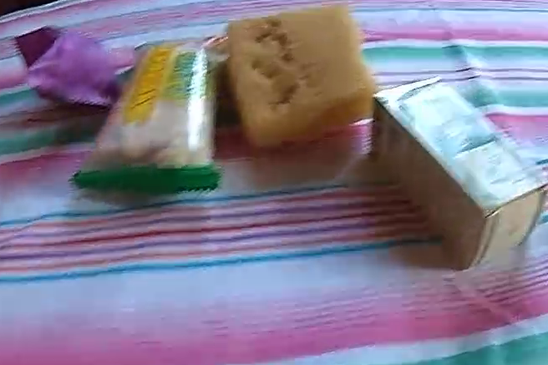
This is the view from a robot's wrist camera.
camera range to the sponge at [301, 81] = 19.9 cm
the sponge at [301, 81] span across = 5.5 cm
